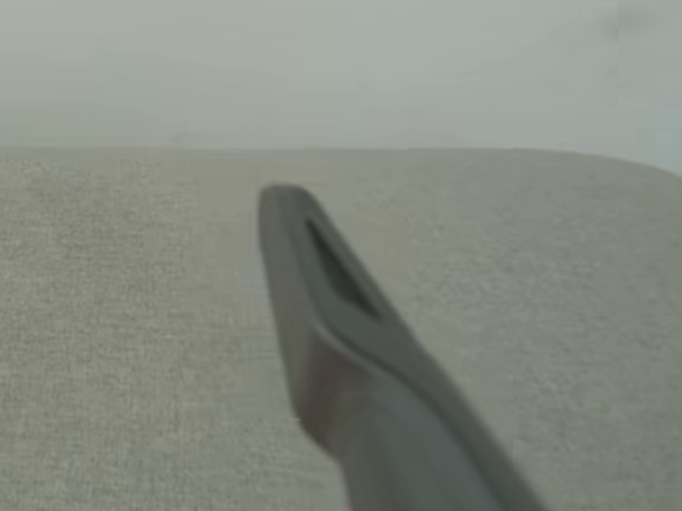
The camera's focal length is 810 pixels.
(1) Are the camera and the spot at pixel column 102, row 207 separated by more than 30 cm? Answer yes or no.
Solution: Yes.
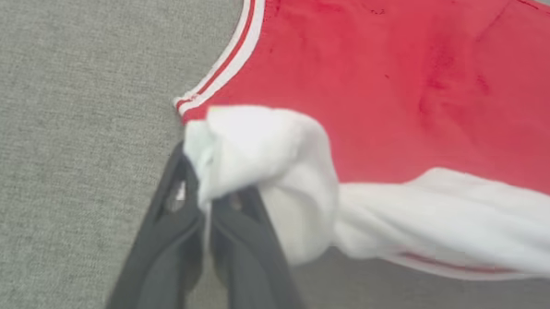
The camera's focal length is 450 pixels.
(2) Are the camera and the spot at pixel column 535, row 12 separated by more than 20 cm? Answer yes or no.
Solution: Yes.
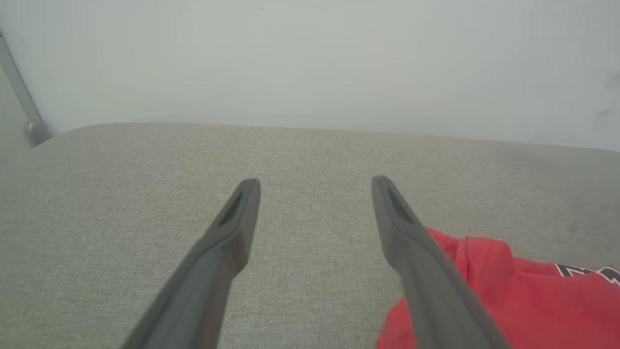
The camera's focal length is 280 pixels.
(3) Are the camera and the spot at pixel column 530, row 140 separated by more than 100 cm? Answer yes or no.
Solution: No.
